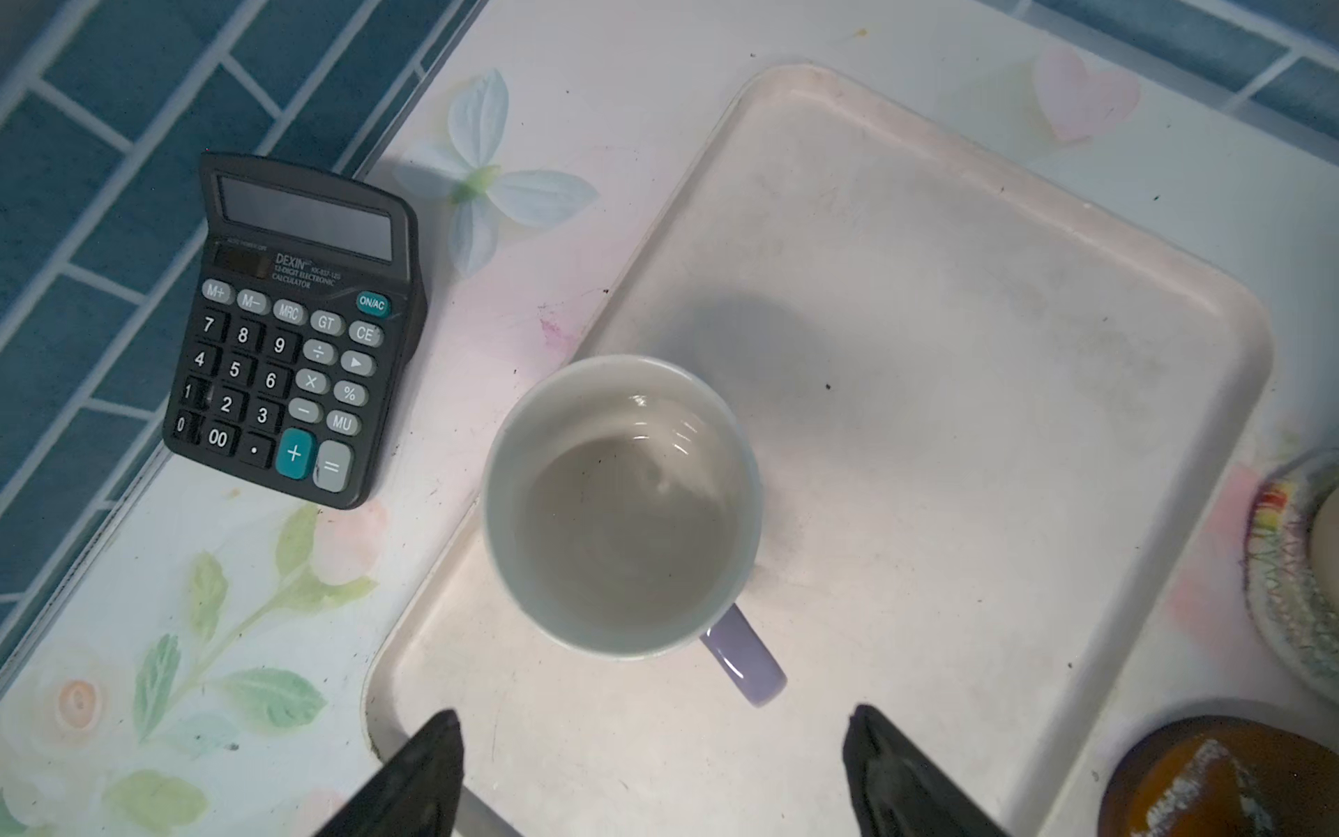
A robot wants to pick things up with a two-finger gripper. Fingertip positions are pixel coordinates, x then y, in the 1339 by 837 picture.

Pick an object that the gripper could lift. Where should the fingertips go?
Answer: [[596, 353], [596, 462]]

